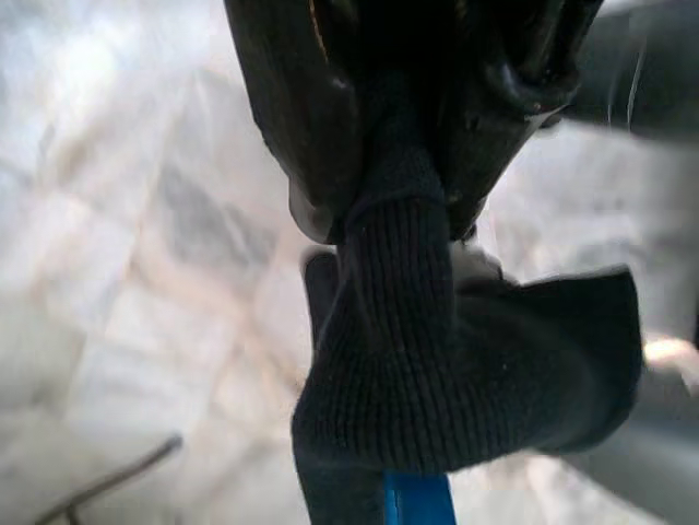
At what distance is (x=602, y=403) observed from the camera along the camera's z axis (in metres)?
0.098

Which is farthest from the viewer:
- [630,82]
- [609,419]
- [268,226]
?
[268,226]

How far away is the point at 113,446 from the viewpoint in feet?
3.175

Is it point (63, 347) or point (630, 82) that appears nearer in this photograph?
point (630, 82)

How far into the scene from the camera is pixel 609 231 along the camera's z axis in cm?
86.6

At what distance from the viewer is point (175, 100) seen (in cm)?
73.4

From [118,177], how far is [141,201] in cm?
5.6

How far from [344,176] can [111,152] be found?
83.7cm

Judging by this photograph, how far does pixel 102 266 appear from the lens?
0.838 m

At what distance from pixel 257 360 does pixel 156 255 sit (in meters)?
0.292

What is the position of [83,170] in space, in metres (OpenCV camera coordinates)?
(-0.478, -0.180, 0.774)

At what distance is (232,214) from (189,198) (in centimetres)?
8.1

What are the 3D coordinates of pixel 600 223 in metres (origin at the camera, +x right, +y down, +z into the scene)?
(0.500, -0.093, 0.863)

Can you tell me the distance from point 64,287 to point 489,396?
3.223ft

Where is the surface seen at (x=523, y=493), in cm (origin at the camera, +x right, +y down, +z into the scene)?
(43.1, 55.4, 106.9)

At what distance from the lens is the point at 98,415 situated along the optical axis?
3.084 ft

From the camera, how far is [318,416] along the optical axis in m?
0.065

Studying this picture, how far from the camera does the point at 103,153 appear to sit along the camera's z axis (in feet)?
2.504

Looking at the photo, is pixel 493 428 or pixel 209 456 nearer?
pixel 493 428

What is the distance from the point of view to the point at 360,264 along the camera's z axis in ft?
0.204

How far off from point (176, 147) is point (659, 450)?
2.546 feet

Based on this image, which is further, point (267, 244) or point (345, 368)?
point (267, 244)

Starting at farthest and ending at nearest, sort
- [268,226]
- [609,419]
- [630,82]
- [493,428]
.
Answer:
[268,226] > [630,82] > [609,419] > [493,428]
